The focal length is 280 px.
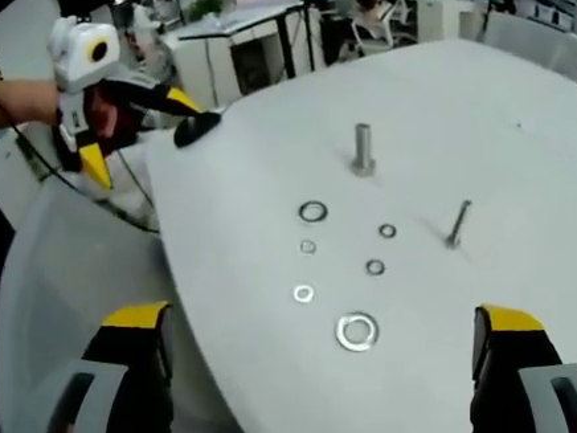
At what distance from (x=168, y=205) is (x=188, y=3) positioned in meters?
4.434

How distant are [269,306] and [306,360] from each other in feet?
0.205

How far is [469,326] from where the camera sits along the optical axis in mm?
192

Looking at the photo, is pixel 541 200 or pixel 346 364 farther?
pixel 541 200

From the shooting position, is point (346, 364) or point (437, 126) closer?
point (346, 364)

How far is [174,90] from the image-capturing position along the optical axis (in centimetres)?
29.1

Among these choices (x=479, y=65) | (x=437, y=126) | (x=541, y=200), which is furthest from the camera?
(x=479, y=65)

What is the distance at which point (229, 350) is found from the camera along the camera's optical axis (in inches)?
8.86

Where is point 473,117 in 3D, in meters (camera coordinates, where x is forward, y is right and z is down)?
(0.398, 0.327, -0.170)

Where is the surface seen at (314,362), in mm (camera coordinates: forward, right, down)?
(207, 19, 119)

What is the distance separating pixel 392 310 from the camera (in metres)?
0.223

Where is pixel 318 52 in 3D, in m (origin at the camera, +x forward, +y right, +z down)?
(2.214, 0.251, -1.472)

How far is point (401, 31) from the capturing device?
8.450 feet

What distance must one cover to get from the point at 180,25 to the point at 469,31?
3856 mm

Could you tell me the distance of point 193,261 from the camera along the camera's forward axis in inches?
11.80

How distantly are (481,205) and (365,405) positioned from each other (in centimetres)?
24.9

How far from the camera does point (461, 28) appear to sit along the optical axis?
7.286 feet

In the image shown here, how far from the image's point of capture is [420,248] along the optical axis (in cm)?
25.8

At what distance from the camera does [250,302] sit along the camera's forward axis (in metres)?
0.255

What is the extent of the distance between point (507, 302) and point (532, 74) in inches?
30.78

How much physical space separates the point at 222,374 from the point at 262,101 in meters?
0.513

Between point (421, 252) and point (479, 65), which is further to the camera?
point (479, 65)

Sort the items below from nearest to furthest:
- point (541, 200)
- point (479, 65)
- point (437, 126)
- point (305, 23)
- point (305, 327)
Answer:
point (305, 327) → point (541, 200) → point (437, 126) → point (479, 65) → point (305, 23)
